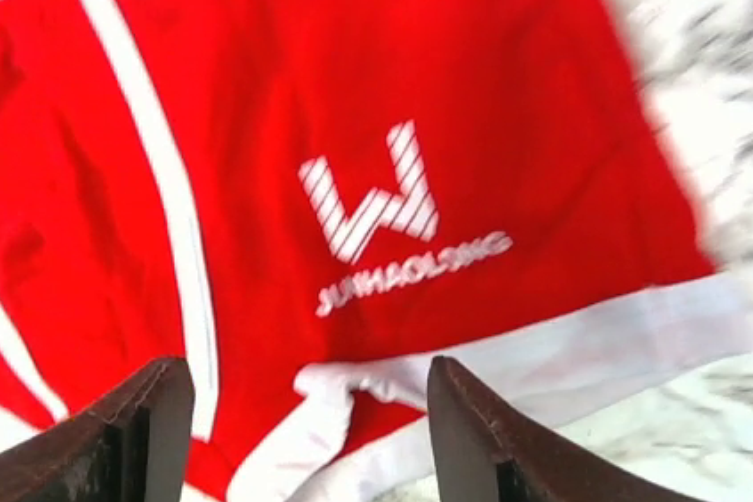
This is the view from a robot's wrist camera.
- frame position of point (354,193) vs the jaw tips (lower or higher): higher
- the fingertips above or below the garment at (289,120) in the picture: below
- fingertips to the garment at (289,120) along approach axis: 8.0 centimetres
